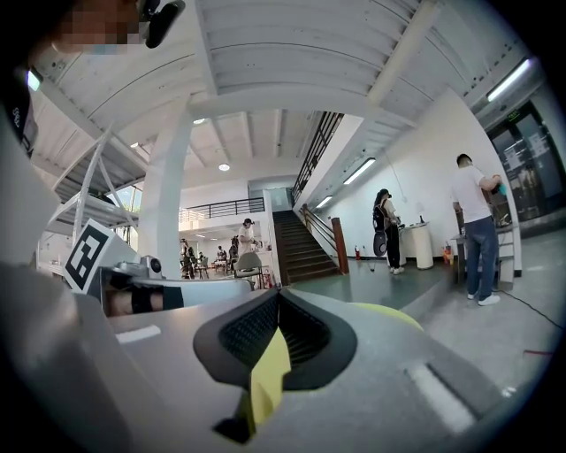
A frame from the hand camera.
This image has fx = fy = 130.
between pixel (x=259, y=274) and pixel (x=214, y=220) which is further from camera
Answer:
Pixel (x=214, y=220)
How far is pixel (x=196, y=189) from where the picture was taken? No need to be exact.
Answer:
About 22 feet
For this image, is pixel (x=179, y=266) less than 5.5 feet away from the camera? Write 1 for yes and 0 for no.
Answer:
1
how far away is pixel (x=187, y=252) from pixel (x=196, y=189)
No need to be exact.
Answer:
About 13 feet
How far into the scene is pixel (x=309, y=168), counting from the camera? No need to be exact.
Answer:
About 14 feet
